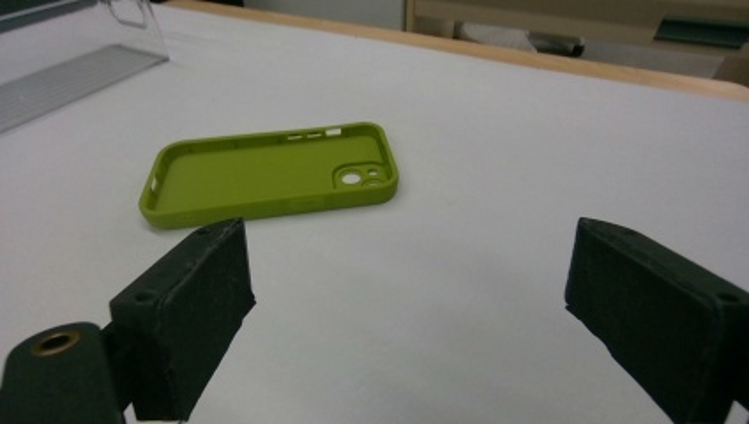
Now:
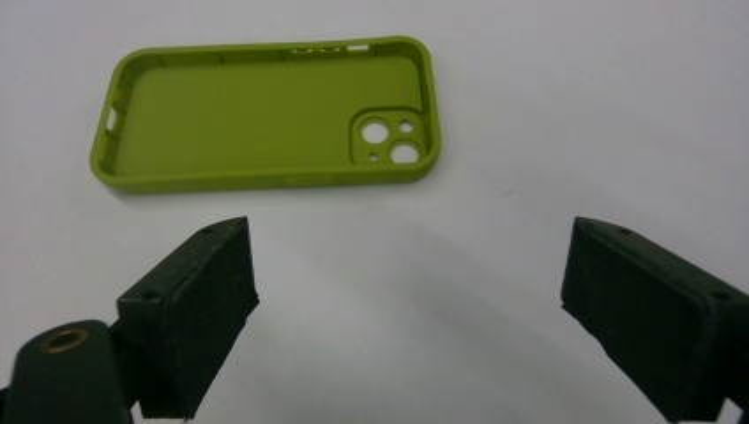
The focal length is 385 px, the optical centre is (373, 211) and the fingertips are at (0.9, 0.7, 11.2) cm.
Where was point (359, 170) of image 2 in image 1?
[341, 191]
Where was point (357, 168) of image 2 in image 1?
[339, 190]
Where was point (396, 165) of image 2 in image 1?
[367, 187]
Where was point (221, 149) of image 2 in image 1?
[237, 195]
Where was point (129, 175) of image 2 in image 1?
[168, 210]
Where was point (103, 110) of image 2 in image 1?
[148, 178]
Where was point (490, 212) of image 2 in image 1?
[442, 215]
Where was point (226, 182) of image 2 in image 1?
[244, 211]
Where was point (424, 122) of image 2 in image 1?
[385, 168]
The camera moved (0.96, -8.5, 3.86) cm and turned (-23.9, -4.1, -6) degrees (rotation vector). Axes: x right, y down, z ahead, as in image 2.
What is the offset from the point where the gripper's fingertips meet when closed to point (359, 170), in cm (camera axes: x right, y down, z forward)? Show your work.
In image 1: (341, 191)
Lens distortion: small
Corrected for the turn = (341, 191) rotated by (23.9, 4.1, 6) degrees = (379, 14)
Disparity in y = 14 − 170 = -156 px
Pixels from centre = 14 − 211 = -197 px
Depth = (focal length × move down − pixels from centre × move ahead) ÷ disparity = (385 × (-8.5) − (-197) × 3.86) ÷ (-156) = (-3272.5 − (-760.42)) ÷ (-156) = -2512.08 ÷ (-156) = 16.1 cm
Right of the camera = (x − centre x) × depth ÷ focal length = (359 − 373) × 16.1 ÷ 385 = -0.6 cm
Down from the camera = (y − centre y) × depth ÷ focal length = (170 − 211) × 16.1 ÷ 385 = -1.7 cm
From the fingertips = (right, down, depth) − fingertips = (-0.6, -1.7, 16.1) − (0.9, 0.7, 11.2) = (-1.5, -2.4, 4.9) cm
Is that point where the fingertips would close? no
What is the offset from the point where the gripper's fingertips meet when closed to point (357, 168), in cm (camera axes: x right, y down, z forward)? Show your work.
In image 1: (339, 190)
Lens distortion: small
Corrected for the turn = (339, 190) rotated by (23.9, 4.1, 6) degrees = (376, 13)
Disparity in y = 13 − 168 = -155 px
Pixels from centre = 13 − 211 = -198 px
Depth = (focal length × move down − pixels from centre × move ahead) ÷ disparity = (385 × (-8.5) − (-198) × 3.86) ÷ (-155) = (-3272.5 − (-764.28)) ÷ (-155) = -2508.22 ÷ (-155) = 16.2 cm
Right of the camera = (x − centre x) × depth ÷ focal length = (357 − 373) × 16.2 ÷ 385 = -0.7 cm
Down from the camera = (y − centre y) × depth ÷ focal length = (168 − 211) × 16.2 ÷ 385 = -1.8 cm
From the fingertips = (right, down, depth) − fingertips = (-0.7, -1.8, 16.2) − (0.9, 0.7, 11.2) = (-1.6, -2.5, 5.0) cm
Is that point where the fingertips would close? no
